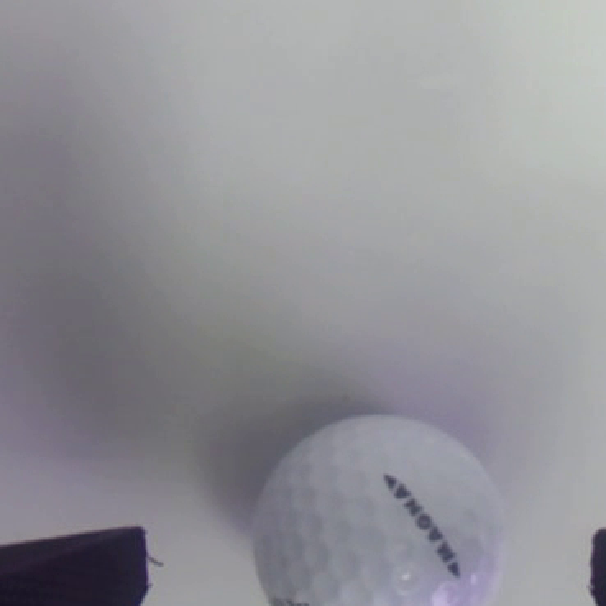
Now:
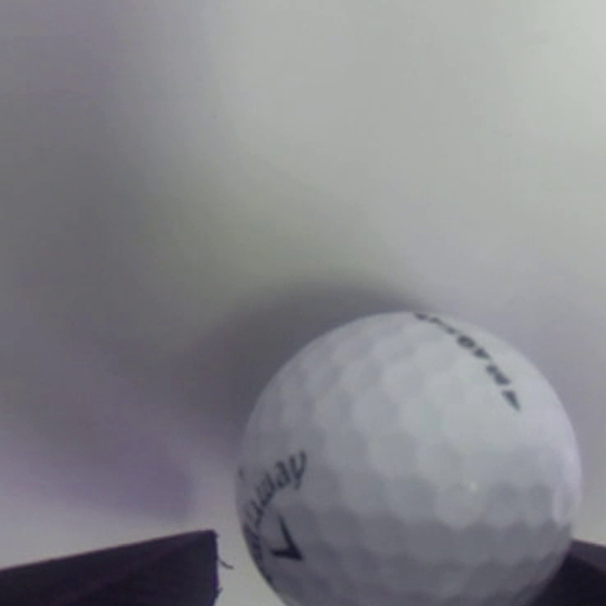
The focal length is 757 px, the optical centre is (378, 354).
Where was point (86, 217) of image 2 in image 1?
[104, 250]
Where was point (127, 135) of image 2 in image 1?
[137, 183]
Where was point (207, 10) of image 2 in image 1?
[198, 84]
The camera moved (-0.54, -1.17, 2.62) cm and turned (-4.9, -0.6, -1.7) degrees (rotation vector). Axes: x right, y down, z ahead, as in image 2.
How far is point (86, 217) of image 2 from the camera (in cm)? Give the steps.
Same point in image 1: (104, 250)
Lens distortion: too large to triangulate
Estimated depth ≈ 10.4 cm
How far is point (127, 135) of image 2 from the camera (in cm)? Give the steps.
Same point in image 1: (137, 183)
Lens distortion: too large to triangulate
Estimated depth ≈ 9.8 cm
